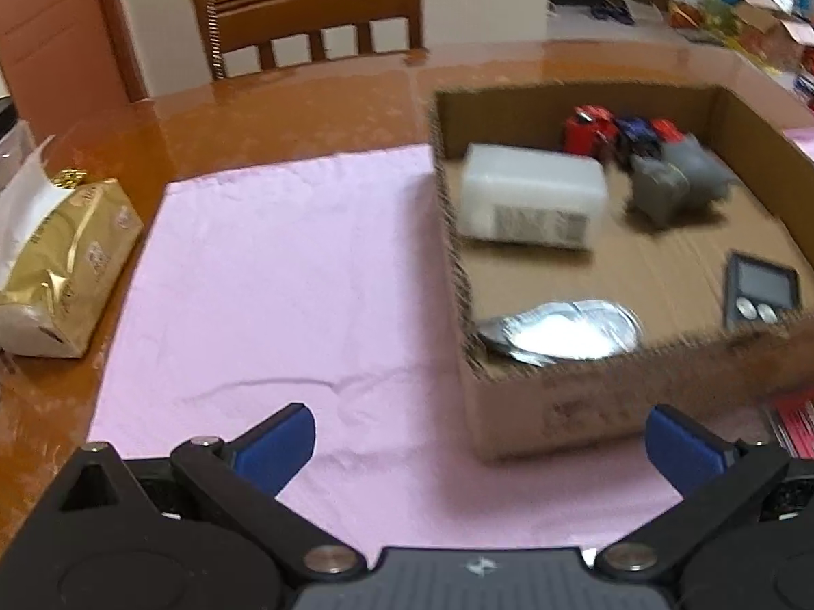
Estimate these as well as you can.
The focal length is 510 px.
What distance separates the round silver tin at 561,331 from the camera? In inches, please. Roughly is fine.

About 10 in.

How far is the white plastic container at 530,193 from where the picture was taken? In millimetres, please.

About 278 mm.

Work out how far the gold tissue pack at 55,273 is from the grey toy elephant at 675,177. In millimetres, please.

About 408 mm.

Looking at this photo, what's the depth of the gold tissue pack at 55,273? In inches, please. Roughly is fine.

About 10 in.

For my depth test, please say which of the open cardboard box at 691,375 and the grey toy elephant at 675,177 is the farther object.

The grey toy elephant.

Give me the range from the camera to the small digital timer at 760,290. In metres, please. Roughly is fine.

About 0.27 m.

